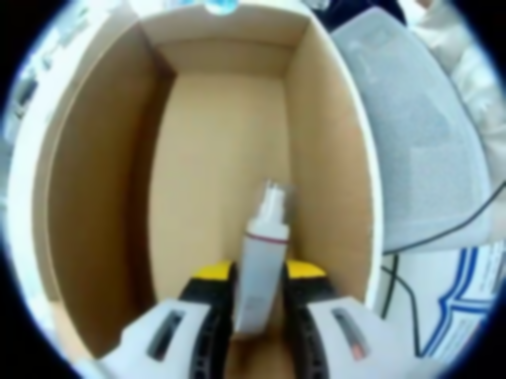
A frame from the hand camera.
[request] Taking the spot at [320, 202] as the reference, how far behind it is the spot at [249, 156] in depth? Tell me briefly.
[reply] The spot at [249, 156] sits 4.7 centimeters further back.
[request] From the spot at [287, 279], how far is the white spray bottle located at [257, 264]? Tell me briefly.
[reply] I'd say 2.5 centimeters.
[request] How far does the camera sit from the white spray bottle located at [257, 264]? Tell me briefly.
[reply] 10.0 centimeters or so.
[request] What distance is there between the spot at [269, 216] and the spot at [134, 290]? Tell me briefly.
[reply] The distance is about 14.3 centimeters.
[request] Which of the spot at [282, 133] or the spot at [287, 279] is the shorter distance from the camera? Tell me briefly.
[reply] The spot at [287, 279], by the look of it.
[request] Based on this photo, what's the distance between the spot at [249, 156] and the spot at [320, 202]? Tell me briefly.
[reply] Best guess: 7.5 centimeters.
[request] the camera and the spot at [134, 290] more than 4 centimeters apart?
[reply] yep
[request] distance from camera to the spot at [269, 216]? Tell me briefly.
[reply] I'd estimate 11.1 centimeters.
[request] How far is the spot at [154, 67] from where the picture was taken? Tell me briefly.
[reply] Approximately 11.7 centimeters.
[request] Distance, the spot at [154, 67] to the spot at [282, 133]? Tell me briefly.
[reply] That's roughly 15.9 centimeters.
